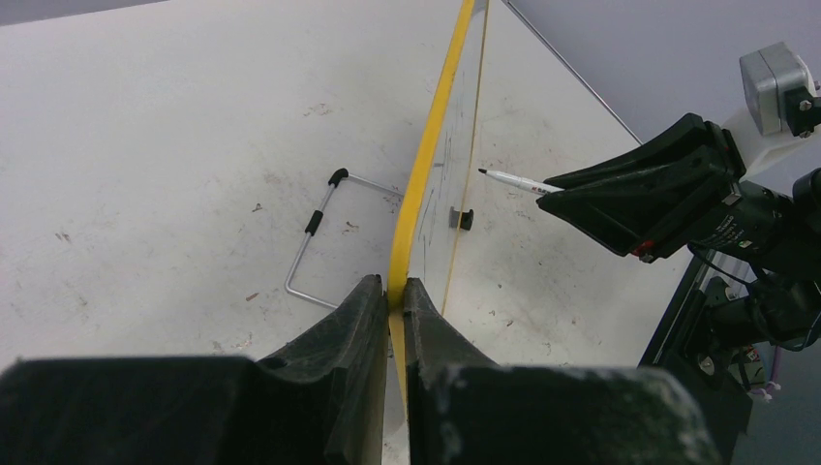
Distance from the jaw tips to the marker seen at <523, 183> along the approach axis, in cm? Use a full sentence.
Projected onto the approach axis, the distance from the fingertips to the marker seen at <523, 183> comes to 17.3 cm.
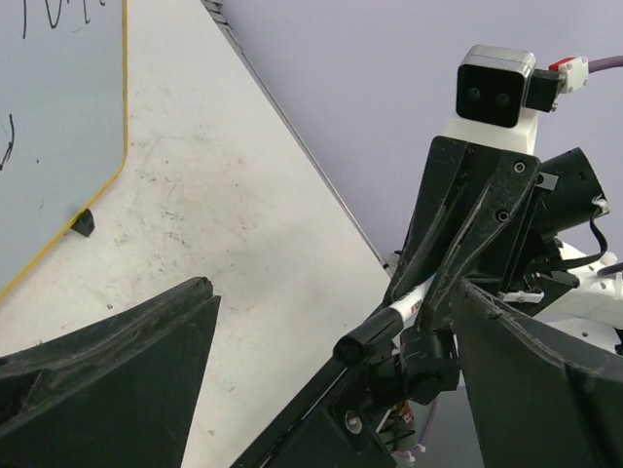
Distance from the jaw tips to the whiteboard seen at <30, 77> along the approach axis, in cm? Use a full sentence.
Projected onto the approach axis, the distance from the fingertips to the whiteboard seen at <30, 77> comes to 17.4 cm.
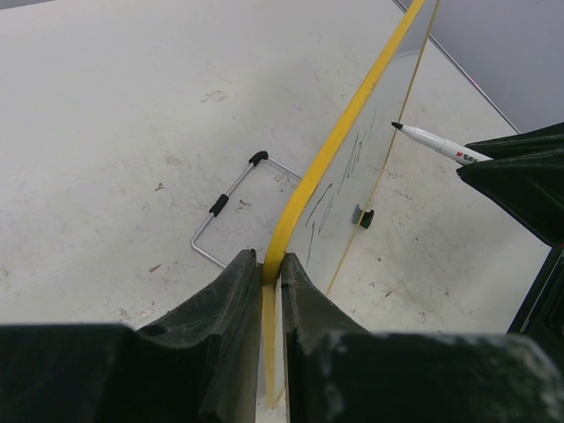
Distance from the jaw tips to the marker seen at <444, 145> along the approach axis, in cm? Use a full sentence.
Projected onto the approach axis, the distance from the fingertips to the marker seen at <444, 145> comes to 10.8 cm.
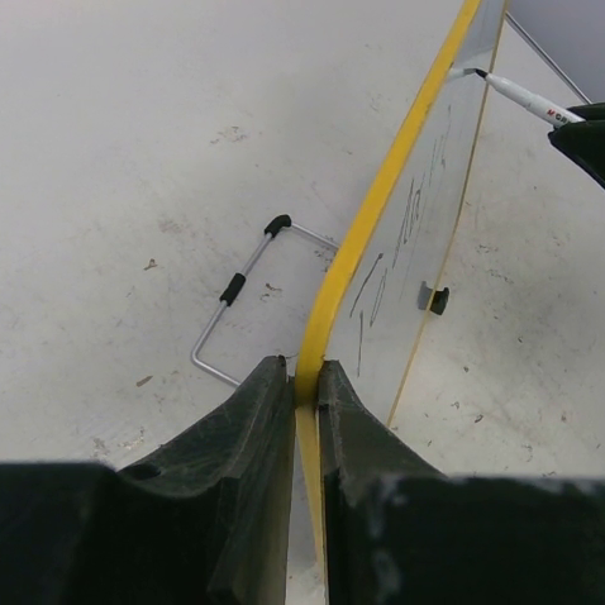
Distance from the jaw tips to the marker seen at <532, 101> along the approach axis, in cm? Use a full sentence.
Projected onto the approach axis, the distance from the fingertips to the marker seen at <532, 101> comes to 20.4 cm.
